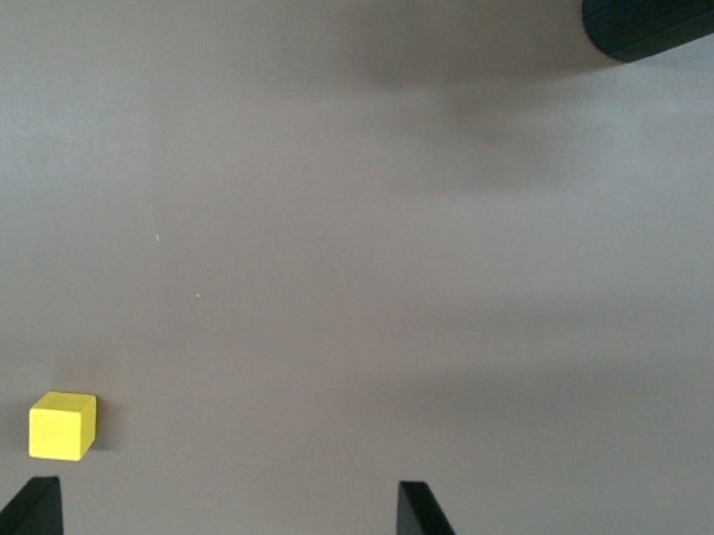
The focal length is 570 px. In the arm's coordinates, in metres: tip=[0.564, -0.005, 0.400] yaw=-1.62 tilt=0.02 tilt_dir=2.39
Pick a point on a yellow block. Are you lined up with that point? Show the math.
Yellow block: pixel (59, 417)
Going straight down, the gripper lands at: (263, 294)
Error right in the image ≈ -0.190 m
Error up in the image ≈ -0.107 m
Image right, in the arm's axes = (cos(yaw), sin(yaw)) = (cos(-1.62), sin(-1.62)) = (-0.049, -0.999)
Image up, in the arm's axes = (-sin(yaw), cos(yaw)) = (0.999, -0.049)
Move = error right * image right + error up * image up = -0.190 * (-0.049, -0.999) + (-0.107) * (0.999, -0.049) = (-0.098, 0.195) m
Target = tip + move = (0.564, -0.005) + (-0.098, 0.195) = (0.466, 0.190) m
Length of the move = sqrt((-0.098)^2 + 0.195^2) = 0.218 m
Lined up (within 0.02 m)? 0.218 >= 0.02, so no
